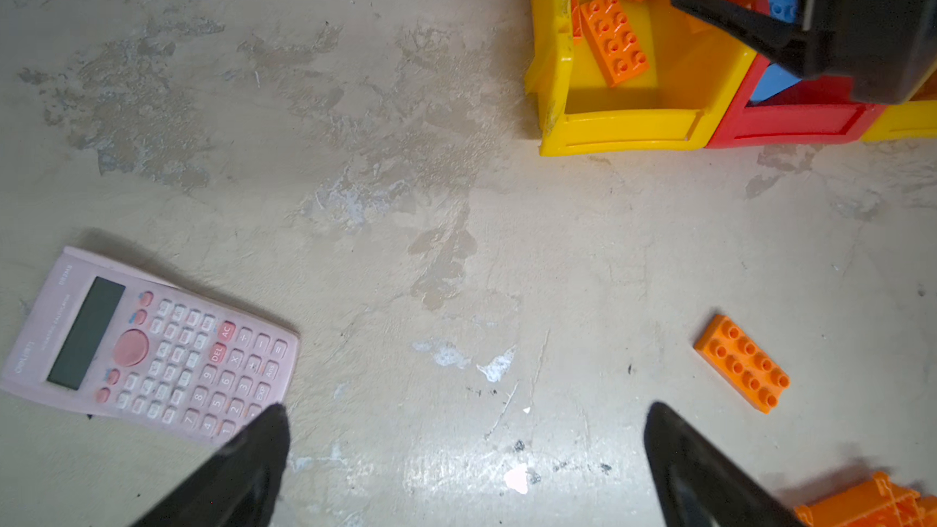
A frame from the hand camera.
(1) Would the horizontal pixel coordinate of the centre be smaller than that of the yellow bin seen at (x=704, y=58)?
Solution: yes
(2) Which direction, left or right, do you sweep the pink calculator seen at (x=130, y=349) to get it farther from the gripper, as the camera sees it?
Solution: left
(3) A person stands across from the camera looking straight at it. To that person, is the pink calculator seen at (x=130, y=349) on the left or right side of the orange brick seen at (x=726, y=347)?
Solution: right
